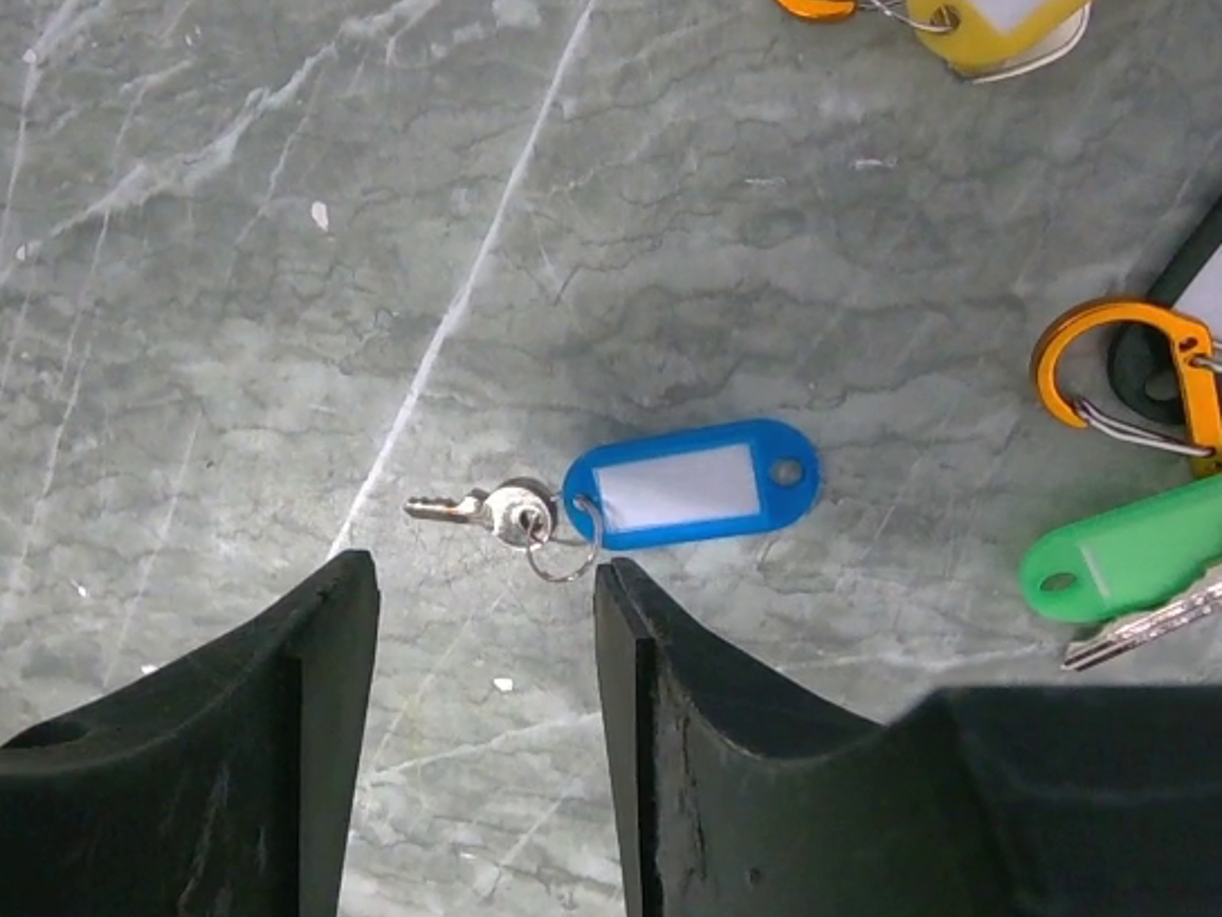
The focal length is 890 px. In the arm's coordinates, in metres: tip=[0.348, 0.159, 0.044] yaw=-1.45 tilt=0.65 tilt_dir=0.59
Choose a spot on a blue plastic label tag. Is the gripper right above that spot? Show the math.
Blue plastic label tag: pixel (684, 484)
Spot straight below the gripper: (554, 502)
Error right in the picture ≈ 0.025 m
Error up in the picture ≈ 0.006 m
Picture right, in the arm's axes = (cos(yaw), sin(yaw)) = (cos(-1.45), sin(-1.45)) = (0.121, -0.993)
Picture up, in the arm's axes = (-sin(yaw), cos(yaw)) = (0.993, 0.121)
Move = error right * picture right + error up * picture up = 0.025 * (0.121, -0.993) + 0.006 * (0.993, 0.121) = (0.009, -0.024) m
New position = tip + move = (0.348, 0.159) + (0.009, -0.024) = (0.357, 0.135) m
Distance to move = sqrt(0.009^2 + (-0.024)^2) = 0.026 m
Lined up (within 0.02 m)? 0.026 >= 0.02, so no
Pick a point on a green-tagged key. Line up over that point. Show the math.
Green-tagged key: pixel (1135, 560)
Spot straight below the gripper: (554, 502)
Error right in the picture ≈ 0.101 m
Error up in the picture ≈ 0.002 m
Picture right, in the arm's axes = (cos(yaw), sin(yaw)) = (cos(-1.45), sin(-1.45)) = (0.121, -0.993)
Picture up, in the arm's axes = (-sin(yaw), cos(yaw)) = (0.993, 0.121)
Move = error right * picture right + error up * picture up = 0.101 * (0.121, -0.993) + 0.002 * (0.993, 0.121) = (0.014, -0.100) m
New position = tip + move = (0.348, 0.159) + (0.014, -0.100) = (0.362, 0.059) m
Distance to move = sqrt(0.014^2 + (-0.100)^2) = 0.101 m
Lined up before moving (within 0.02 m)? 0.101 >= 0.02, so no
